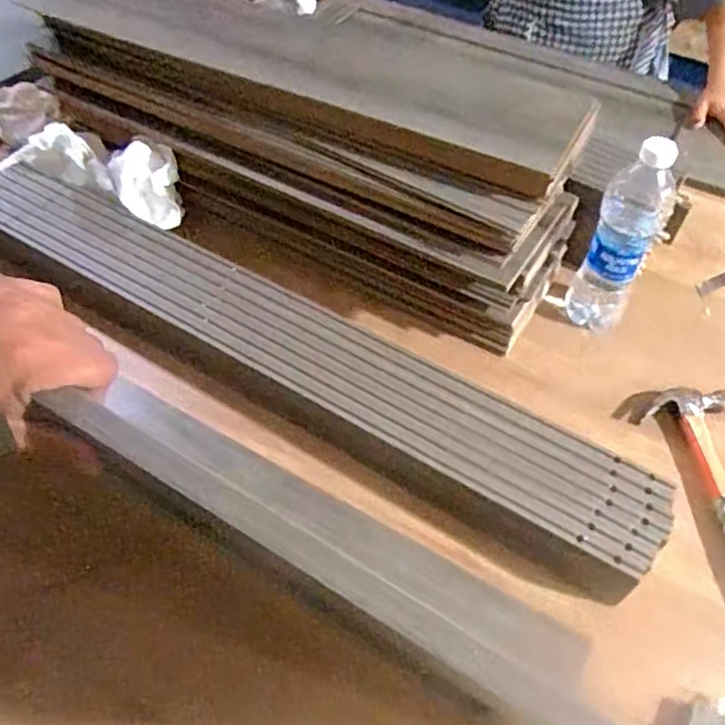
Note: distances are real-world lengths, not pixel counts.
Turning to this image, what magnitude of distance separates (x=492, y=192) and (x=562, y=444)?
0.836 ft

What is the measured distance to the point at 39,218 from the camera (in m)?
0.746

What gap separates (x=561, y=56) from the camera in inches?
46.49

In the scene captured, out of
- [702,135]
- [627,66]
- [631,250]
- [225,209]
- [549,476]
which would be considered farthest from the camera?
[627,66]

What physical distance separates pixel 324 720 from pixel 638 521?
0.303m

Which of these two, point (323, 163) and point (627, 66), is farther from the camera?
point (627, 66)

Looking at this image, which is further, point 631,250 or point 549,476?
point 631,250

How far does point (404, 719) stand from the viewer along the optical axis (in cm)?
48.9

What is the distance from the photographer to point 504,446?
558 millimetres

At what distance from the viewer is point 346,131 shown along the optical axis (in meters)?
0.645

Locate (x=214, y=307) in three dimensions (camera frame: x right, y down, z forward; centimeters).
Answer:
(-15.3, -5.7, 65.2)

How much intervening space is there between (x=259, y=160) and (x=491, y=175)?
255 millimetres

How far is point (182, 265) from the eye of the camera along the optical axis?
68.9 centimetres

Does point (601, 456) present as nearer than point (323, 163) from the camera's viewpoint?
Yes

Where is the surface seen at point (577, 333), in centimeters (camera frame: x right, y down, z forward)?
(26.1, -3.5, 74.3)

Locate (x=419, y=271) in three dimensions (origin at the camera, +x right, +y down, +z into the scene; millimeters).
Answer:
(63, -100, 682)

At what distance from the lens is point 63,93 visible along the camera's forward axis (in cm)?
79.5

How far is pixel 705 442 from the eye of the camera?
621 millimetres

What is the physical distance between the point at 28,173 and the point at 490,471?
26.11 inches

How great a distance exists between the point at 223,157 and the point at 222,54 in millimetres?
118

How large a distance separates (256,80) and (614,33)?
0.826 meters

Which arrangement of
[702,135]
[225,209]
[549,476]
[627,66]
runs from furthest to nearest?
[627,66], [702,135], [225,209], [549,476]

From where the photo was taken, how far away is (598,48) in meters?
1.173
